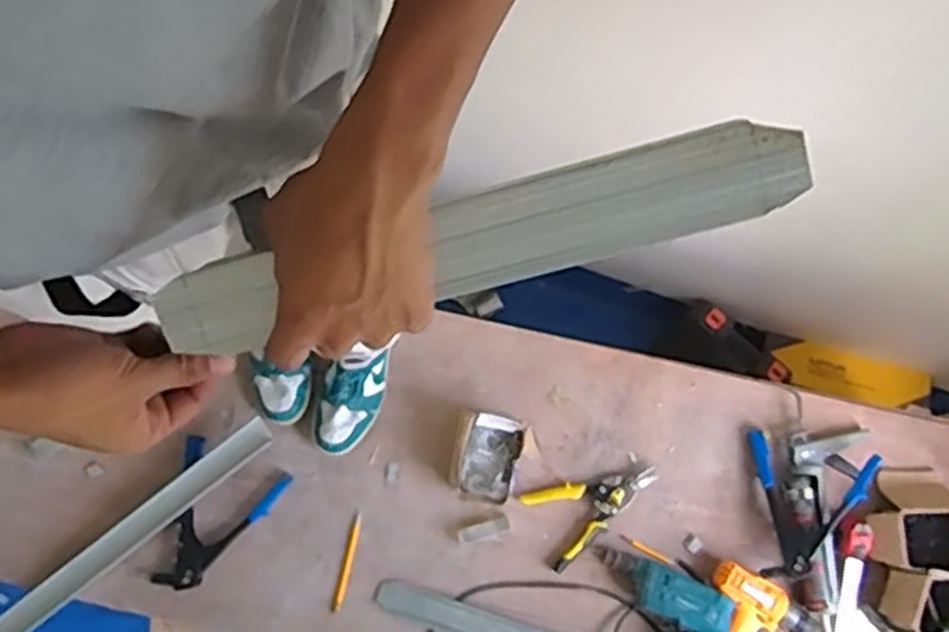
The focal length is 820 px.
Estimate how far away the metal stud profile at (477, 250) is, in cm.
44.5
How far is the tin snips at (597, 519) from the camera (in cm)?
140.4
